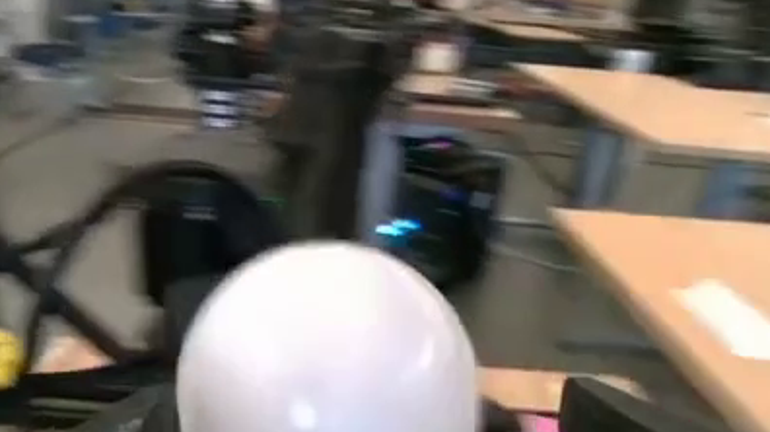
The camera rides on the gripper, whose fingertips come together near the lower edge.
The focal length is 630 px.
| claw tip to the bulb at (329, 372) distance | 1.1 centimeters. |
